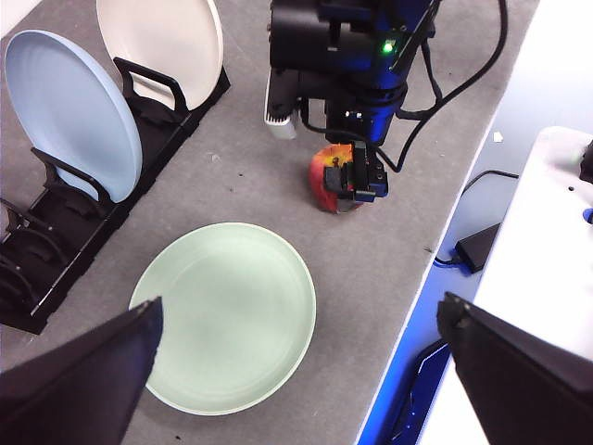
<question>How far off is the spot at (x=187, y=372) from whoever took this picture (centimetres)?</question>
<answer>43.9 centimeters</answer>
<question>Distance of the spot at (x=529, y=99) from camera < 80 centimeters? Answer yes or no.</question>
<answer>no</answer>
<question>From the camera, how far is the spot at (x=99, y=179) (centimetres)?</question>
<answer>51.3 centimeters</answer>
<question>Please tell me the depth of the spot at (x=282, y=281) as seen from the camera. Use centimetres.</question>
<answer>46.7 centimeters</answer>
